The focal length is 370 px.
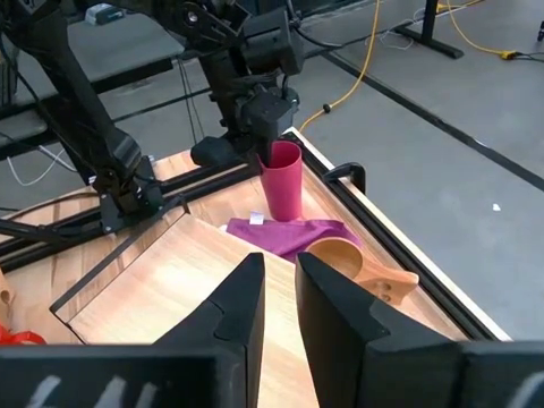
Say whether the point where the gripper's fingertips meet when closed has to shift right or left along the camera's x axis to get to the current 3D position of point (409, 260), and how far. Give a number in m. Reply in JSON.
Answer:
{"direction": "right", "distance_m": 0.202}

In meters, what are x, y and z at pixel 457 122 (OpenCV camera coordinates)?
(1.127, -0.495, 2.313)

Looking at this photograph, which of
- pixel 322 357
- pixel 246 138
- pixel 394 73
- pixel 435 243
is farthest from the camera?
pixel 394 73

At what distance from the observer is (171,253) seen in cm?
45.5

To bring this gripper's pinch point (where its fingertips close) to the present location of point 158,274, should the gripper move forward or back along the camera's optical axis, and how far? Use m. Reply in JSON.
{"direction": "forward", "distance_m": 0.323}

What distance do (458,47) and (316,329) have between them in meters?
3.590

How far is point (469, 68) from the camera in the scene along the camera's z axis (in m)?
2.794

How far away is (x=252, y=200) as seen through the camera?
72.8 centimetres

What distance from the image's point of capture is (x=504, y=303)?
1.427 meters

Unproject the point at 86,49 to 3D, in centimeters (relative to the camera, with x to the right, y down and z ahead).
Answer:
(-59.5, -49.6, 113.8)

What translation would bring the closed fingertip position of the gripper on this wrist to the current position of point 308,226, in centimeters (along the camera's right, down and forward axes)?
(5.9, 1.9, 53.2)

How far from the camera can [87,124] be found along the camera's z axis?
1.892ft

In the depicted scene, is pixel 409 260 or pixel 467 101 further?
pixel 467 101

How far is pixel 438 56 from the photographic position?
2.993 meters

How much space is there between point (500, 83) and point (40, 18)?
289.9cm

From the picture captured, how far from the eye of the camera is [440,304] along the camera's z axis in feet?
1.691

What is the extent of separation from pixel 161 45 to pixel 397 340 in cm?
116.8

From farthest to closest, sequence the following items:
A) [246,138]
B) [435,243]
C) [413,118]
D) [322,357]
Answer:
1. [413,118]
2. [435,243]
3. [246,138]
4. [322,357]

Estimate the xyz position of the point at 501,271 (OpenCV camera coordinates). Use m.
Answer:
(0.920, 0.272, 1.530)

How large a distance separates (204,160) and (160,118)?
244.8 cm

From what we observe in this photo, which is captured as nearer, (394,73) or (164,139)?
(164,139)

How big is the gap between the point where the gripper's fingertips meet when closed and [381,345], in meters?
0.052

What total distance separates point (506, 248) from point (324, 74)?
1951 mm

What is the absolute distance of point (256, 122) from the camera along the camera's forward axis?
1.657 feet

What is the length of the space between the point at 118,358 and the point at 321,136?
7.834 feet

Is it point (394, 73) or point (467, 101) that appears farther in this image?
point (394, 73)

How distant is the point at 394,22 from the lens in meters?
3.581
